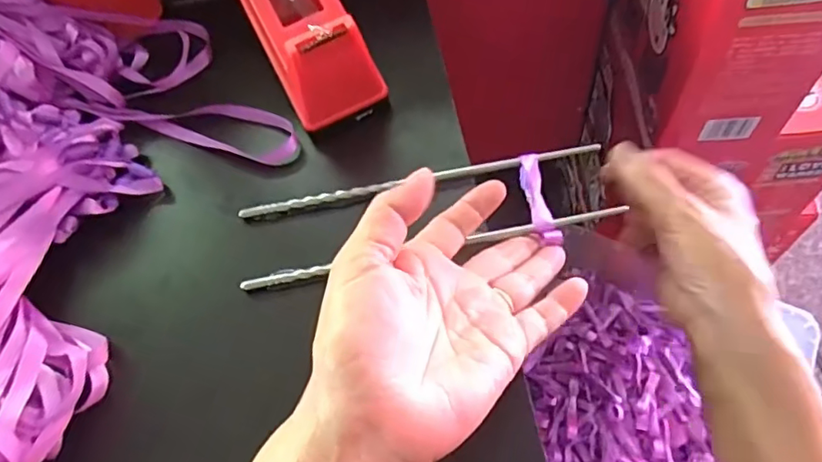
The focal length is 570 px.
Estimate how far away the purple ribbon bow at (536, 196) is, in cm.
33.2
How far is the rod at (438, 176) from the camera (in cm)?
35.0
